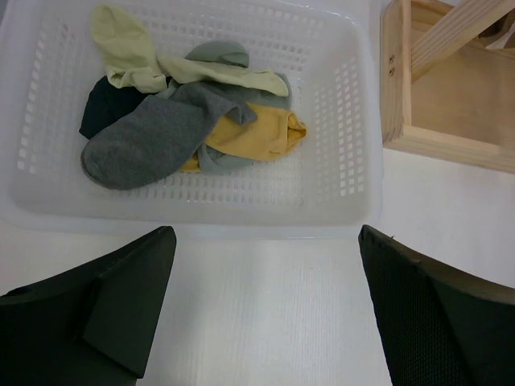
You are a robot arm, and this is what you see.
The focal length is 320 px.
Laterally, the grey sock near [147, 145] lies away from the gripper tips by 13.0 cm left.
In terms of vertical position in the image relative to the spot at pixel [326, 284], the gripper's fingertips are further up.
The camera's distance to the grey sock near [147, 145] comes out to 35.0 cm.
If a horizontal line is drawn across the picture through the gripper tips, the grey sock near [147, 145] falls above it.
